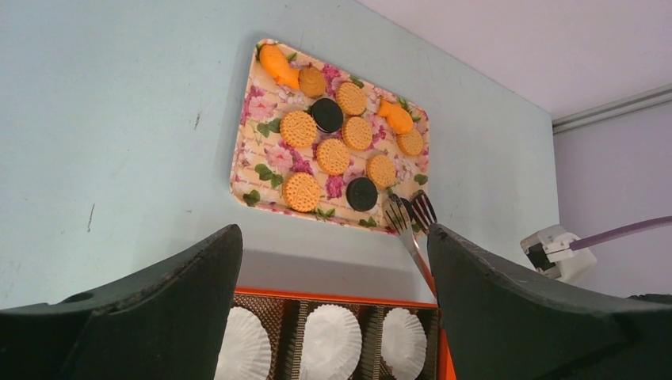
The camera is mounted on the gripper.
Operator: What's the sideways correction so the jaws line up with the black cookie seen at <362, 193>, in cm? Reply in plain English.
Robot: Measured sideways from the fingers, the position of the black cookie seen at <362, 193> is 3.5 centimetres to the right.
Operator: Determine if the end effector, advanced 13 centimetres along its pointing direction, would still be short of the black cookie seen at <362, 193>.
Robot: yes
